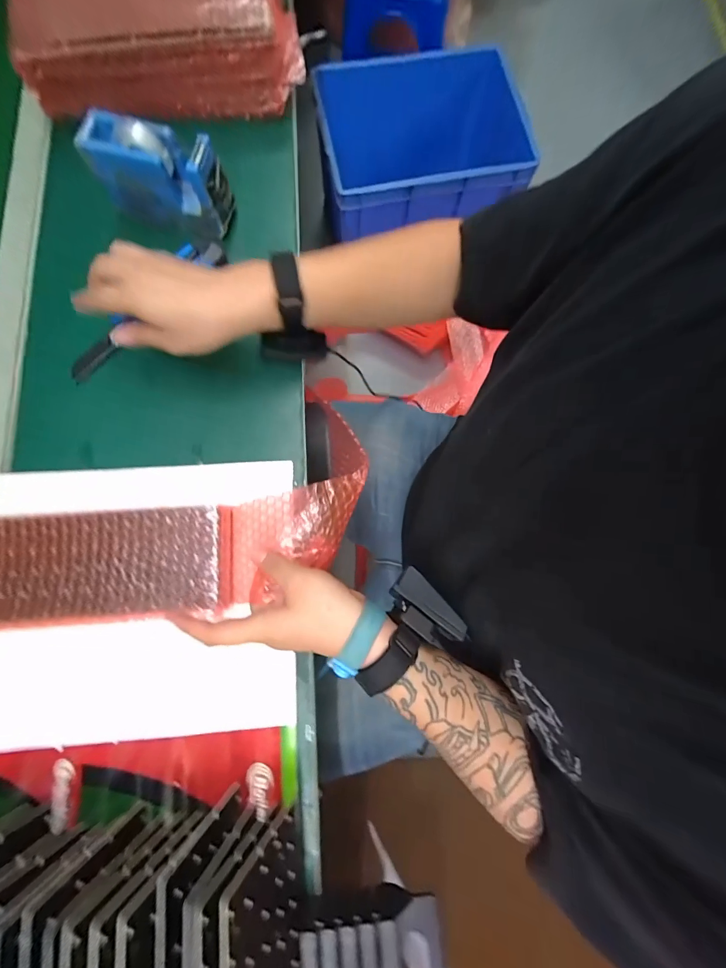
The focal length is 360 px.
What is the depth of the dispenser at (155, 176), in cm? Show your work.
Edge pixels: (74, 146), (233, 195)
Actual size ≈ 18.0 cm
Size in the image = sqrt((233 - 74)^2 + (195 - 146)^2) = 166 px
Depth = focal length * actual size / size in the image = 360 * 18.0 / 166 = 39.0 cm
